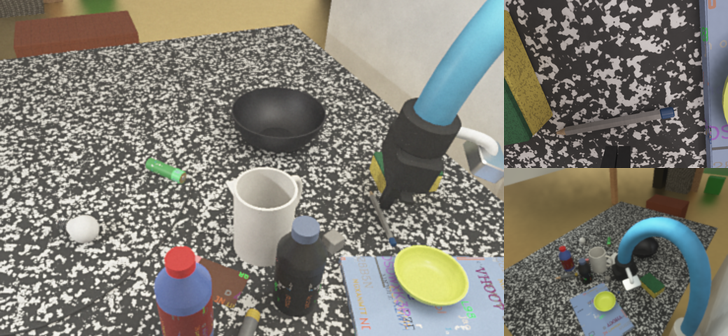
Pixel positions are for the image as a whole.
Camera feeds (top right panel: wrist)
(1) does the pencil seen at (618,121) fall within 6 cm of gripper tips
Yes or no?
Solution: Yes
